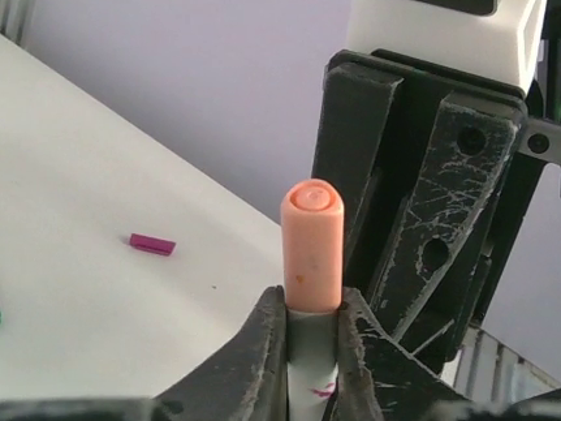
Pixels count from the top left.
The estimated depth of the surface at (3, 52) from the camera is 0.714 metres.
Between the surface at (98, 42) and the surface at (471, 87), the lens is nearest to the surface at (471, 87).
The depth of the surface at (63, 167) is 0.577 metres.
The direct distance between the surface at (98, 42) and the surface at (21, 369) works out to 0.506 metres.
